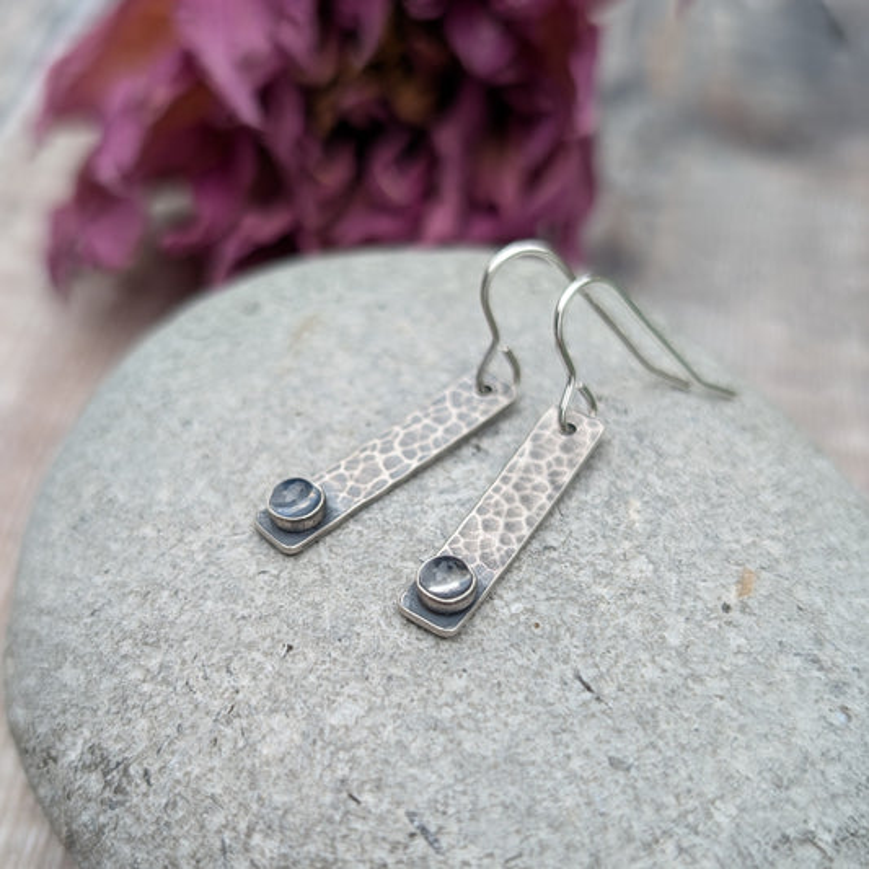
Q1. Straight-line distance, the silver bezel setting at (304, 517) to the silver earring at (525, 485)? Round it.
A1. Approx. 2 centimeters

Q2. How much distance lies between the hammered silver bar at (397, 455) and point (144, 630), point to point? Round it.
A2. Approx. 3 centimeters

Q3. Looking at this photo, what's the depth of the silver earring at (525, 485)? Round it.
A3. Approx. 13 centimeters

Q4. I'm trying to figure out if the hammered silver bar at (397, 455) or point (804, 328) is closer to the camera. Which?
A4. The hammered silver bar at (397, 455)

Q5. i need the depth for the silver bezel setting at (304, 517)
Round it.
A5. Approx. 13 centimeters

